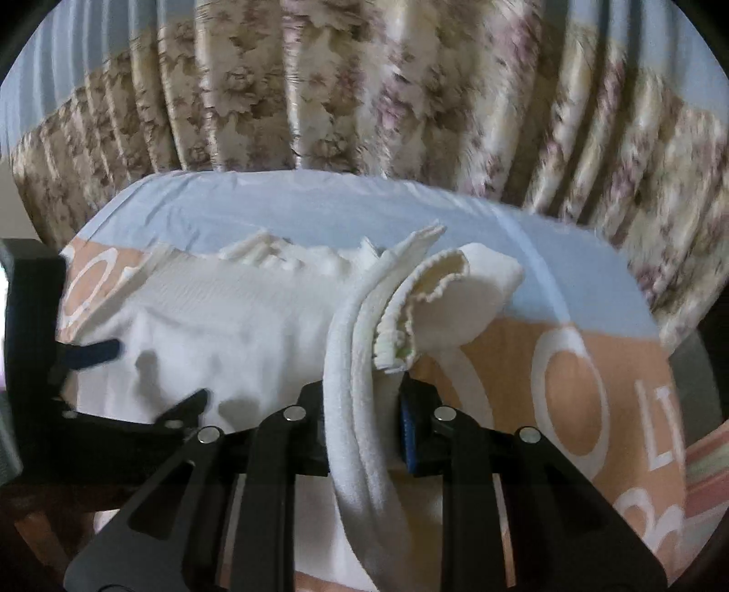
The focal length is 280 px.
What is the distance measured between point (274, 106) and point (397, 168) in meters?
0.370

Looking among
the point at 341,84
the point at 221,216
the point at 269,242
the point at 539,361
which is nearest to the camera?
the point at 539,361

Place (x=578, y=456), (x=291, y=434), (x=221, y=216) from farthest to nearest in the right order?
(x=221, y=216) → (x=578, y=456) → (x=291, y=434)

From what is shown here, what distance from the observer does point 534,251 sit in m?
0.314

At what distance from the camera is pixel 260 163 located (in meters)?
0.661

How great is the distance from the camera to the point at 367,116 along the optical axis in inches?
21.74

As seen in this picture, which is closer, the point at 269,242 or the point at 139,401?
the point at 139,401

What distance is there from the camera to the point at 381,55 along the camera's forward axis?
0.398 m

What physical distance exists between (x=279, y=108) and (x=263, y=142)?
102 mm

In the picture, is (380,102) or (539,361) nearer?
(539,361)

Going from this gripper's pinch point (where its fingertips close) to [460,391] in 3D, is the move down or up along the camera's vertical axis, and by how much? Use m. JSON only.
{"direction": "down", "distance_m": 0.042}

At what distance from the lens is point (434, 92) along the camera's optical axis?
1.515ft

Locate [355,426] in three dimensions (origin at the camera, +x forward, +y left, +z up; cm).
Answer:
(7.0, 0.3, -3.7)

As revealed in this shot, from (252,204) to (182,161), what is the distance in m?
0.506

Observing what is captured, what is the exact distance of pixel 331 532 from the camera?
0.122 metres

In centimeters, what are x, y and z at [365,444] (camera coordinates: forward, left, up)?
(6.7, 0.0, -4.1)

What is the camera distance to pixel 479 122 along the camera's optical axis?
0.461 meters

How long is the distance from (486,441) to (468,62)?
63.9 centimetres

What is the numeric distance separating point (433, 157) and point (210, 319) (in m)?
0.573

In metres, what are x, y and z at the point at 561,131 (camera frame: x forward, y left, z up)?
(0.382, -0.382, 0.311)

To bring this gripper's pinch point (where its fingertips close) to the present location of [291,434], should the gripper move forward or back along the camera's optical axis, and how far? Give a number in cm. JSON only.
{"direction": "back", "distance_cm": 6.2}

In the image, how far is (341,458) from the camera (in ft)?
0.205

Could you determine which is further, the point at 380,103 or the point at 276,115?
the point at 276,115

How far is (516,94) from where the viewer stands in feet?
1.183

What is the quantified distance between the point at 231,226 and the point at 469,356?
32.2cm

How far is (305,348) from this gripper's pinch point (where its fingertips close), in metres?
0.097

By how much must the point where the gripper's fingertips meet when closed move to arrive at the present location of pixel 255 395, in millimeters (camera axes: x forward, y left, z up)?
(42, 75, -35)
